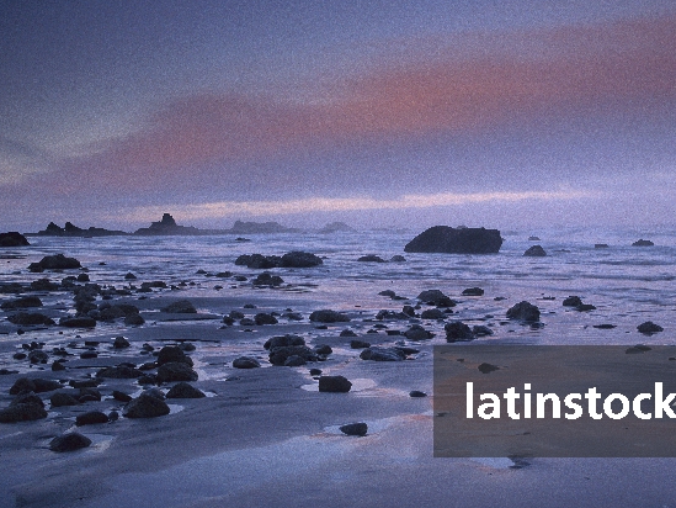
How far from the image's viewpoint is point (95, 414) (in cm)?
575

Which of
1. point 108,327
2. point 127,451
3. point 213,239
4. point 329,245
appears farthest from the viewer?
point 213,239

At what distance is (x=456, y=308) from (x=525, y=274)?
11.8 metres

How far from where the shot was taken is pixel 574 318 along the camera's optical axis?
1276cm

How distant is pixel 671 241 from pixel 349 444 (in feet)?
169

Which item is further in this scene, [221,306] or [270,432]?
[221,306]

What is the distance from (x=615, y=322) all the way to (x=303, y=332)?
6.19m

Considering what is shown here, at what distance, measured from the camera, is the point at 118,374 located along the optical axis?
7.62 meters

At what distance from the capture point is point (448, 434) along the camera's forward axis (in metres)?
5.40

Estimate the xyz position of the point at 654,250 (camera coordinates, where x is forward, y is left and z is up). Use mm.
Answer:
(38516, -20155, 185)

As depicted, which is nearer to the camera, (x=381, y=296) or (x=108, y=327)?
(x=108, y=327)

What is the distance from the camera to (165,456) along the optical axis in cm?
494

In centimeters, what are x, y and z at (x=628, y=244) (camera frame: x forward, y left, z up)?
(4583, -2195, 68)

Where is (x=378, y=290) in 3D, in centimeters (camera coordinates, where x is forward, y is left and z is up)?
(1973, -131, -116)

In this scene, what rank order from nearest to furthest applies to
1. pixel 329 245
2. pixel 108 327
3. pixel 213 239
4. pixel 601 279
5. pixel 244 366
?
1. pixel 244 366
2. pixel 108 327
3. pixel 601 279
4. pixel 329 245
5. pixel 213 239

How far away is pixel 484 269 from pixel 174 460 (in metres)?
24.8

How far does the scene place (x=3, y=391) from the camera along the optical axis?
6.96 meters

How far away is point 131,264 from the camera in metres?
34.4

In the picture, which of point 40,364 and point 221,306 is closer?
point 40,364

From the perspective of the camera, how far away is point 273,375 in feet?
25.7

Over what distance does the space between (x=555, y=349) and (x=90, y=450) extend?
268 inches

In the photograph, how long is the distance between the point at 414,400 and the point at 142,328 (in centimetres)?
713

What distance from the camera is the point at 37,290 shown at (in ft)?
63.5
